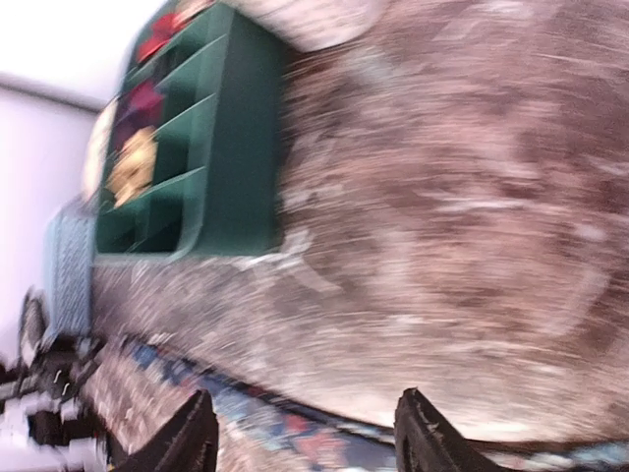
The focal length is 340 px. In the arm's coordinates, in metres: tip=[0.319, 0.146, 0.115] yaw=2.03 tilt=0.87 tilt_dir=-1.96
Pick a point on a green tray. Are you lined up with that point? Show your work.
Green tray: pixel (208, 206)
Going straight down, the gripper lands at: (423, 351)
Gap right in the picture ≈ -0.107 m
Gap up in the picture ≈ 0.089 m
Picture right, in the arm's axes = (cos(yaw), sin(yaw)) = (cos(2.03), sin(2.03)) = (-0.443, 0.896)
Picture up, in the arm's axes = (-sin(yaw), cos(yaw)) = (-0.896, -0.443)
Move = gap right × picture right + gap up × picture up = -0.107 × (-0.443, 0.896) + 0.089 × (-0.896, -0.443) = (-0.032, -0.135) m
Target = tip + move = (0.319, 0.146) + (-0.032, -0.135) = (0.287, 0.011) m
Distance to move = √((-0.032)² + (-0.135)²) = 0.139 m
Lined up (within 0.02 m)? 0.139 ≥ 0.02, so no
